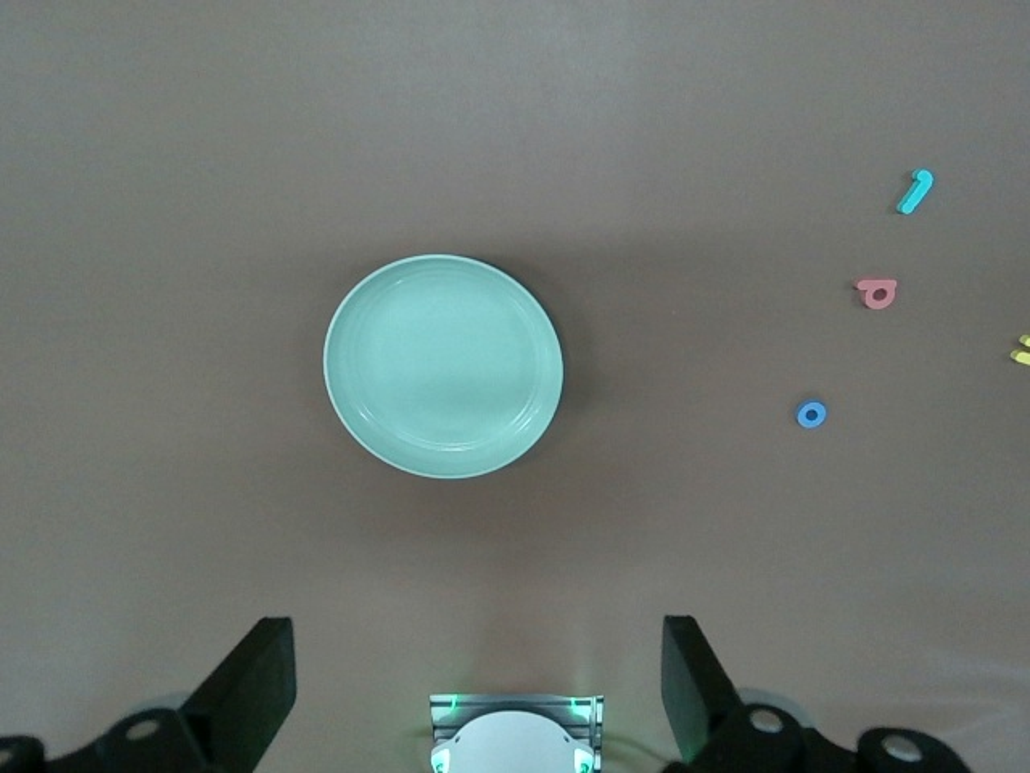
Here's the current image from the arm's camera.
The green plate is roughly 19.7 cm across.
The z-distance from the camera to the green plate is 53.8 cm.
